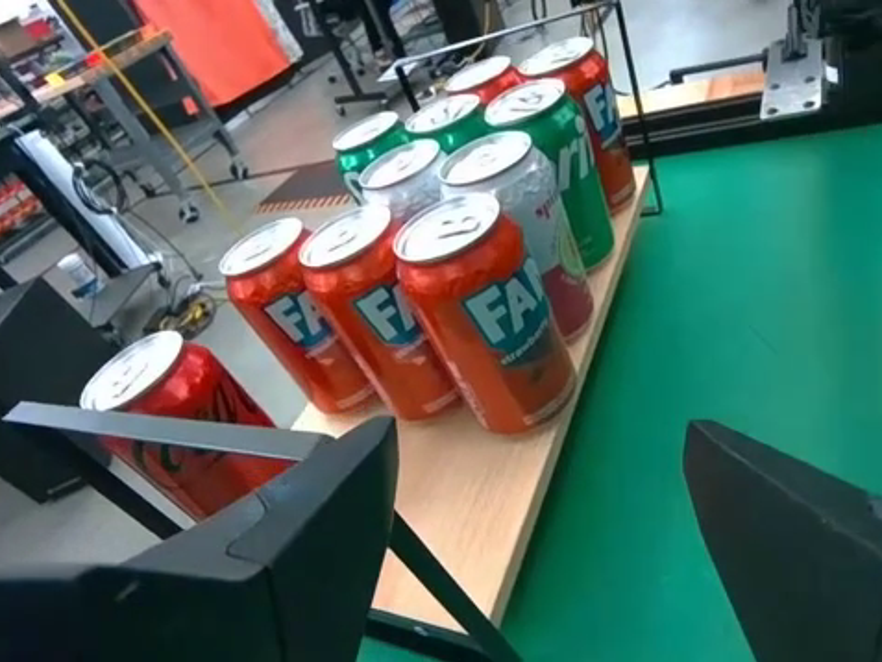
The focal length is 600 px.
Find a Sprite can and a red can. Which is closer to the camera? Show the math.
Sprite can: pixel (533, 110), depth ≈ 35.2 cm
Red can: pixel (163, 380), depth ≈ 27.6 cm
Depths: 27.6 < 35.2
Answer: red can
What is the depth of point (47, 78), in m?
3.328
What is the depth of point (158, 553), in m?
0.060
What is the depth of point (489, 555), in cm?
28.5
